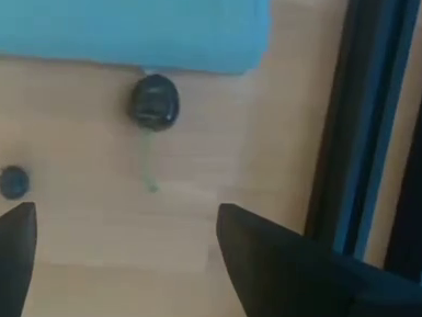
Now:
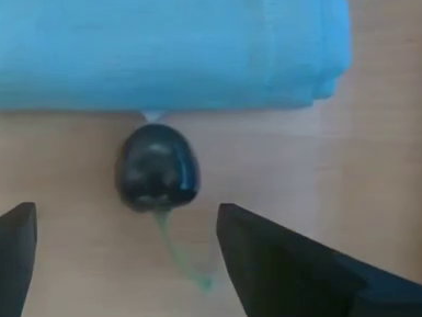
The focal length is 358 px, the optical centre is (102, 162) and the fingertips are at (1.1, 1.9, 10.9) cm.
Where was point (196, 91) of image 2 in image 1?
[180, 56]
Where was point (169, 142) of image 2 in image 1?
[163, 86]
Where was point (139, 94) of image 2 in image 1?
[143, 55]
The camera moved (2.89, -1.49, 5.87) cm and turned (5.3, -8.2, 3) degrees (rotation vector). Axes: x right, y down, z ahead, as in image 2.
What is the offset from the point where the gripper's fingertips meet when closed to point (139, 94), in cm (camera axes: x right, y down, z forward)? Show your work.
Match in image 1: (143, 55)
Lens distortion: small
Without the rotation = (143, 55) rotated by (-5.3, 8.2, -3) degrees = (190, 85)
Parallax in x = 190 − 139 = 51 px
Pixels from centre = 190 − 102 = 88 px
Depth = (focal length × move right − pixels from centre × move ahead) / parallax = (358 × 2.89 − 88 × 5.87) / 51 = (1034.62 − 516.56) / 51 = 518.06 / 51 = 10.2 cm
Right of the camera = (x − centre x) × depth / focal length = (139 − 102) × 10.2 / 358 = 1.1 cm
Down from the camera = (y − centre y) × depth / focal length = (94 − 162) × 10.2 / 358 = -1.9 cm
Offset = (right, down, depth) − fingertips = (1.1, -1.9, 10.2) − (1.1, 1.9, 10.9) = (0.0, -3.8, -0.7) cm
Between the fingers? no
